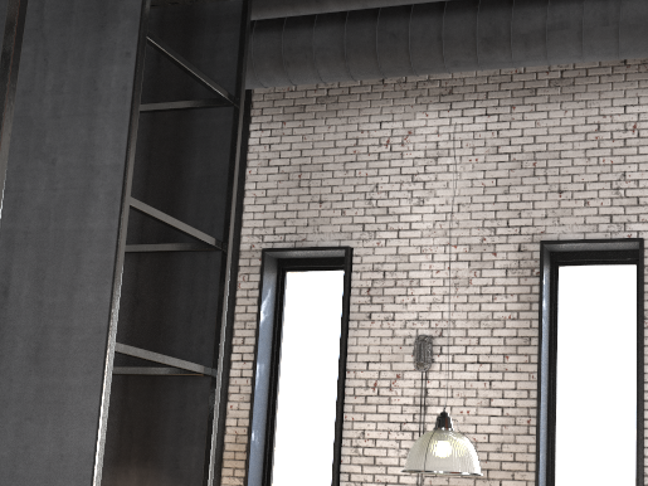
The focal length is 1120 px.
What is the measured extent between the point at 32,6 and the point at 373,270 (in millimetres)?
4670

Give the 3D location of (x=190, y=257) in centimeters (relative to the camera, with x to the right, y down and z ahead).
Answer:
(-67, 7, 569)

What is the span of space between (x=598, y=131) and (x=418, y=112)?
5.05ft

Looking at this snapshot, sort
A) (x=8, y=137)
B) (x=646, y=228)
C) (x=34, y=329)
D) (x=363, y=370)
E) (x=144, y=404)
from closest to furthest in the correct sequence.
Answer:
1. (x=8, y=137)
2. (x=34, y=329)
3. (x=144, y=404)
4. (x=646, y=228)
5. (x=363, y=370)

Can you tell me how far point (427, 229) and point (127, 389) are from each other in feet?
13.3

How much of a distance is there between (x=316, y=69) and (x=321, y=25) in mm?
324

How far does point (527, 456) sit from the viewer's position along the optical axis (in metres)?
8.43

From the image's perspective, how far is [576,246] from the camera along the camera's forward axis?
8.68m

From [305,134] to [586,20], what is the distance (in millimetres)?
3194

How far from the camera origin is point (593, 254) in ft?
28.9

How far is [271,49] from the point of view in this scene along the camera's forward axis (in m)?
8.18

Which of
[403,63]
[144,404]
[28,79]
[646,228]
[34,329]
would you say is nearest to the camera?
[34,329]

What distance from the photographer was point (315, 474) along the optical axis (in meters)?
9.38

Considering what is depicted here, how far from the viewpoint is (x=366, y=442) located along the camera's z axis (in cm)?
894

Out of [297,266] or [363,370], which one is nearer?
[363,370]

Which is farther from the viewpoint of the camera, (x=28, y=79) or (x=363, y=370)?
(x=363, y=370)

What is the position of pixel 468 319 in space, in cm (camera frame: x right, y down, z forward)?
(116, 61, 886)

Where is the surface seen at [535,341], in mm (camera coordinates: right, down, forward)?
(1647, 770, 8607)

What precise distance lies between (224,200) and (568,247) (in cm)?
391

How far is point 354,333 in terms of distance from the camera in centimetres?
921

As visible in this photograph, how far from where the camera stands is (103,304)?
182 inches

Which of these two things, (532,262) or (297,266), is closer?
(532,262)

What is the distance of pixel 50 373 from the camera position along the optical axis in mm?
4650
